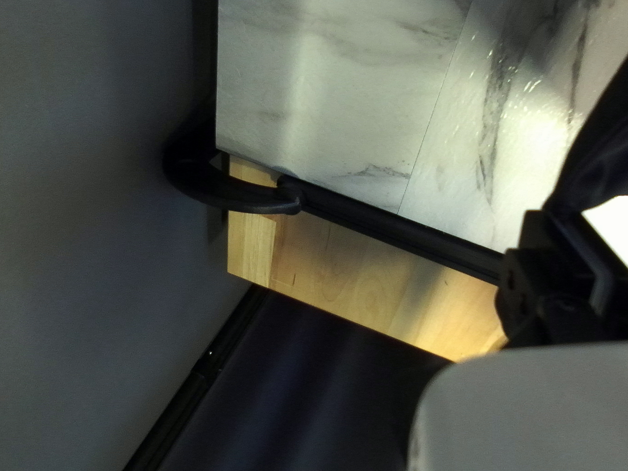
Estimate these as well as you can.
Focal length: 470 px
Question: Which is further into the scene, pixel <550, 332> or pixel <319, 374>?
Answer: pixel <319, 374>

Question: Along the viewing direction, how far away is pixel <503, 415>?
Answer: 6.9 cm

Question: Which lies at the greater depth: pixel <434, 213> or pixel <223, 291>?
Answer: pixel <223, 291>

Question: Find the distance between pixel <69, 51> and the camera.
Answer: 26.5 cm

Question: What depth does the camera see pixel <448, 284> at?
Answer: 40.9 cm

